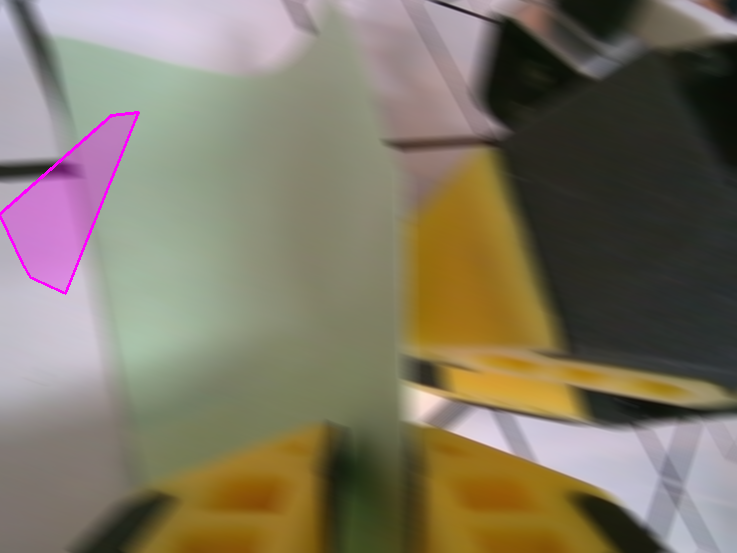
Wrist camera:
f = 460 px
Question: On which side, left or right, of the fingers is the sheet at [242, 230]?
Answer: left

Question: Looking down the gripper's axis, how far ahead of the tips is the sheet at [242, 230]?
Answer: about 2.0 in

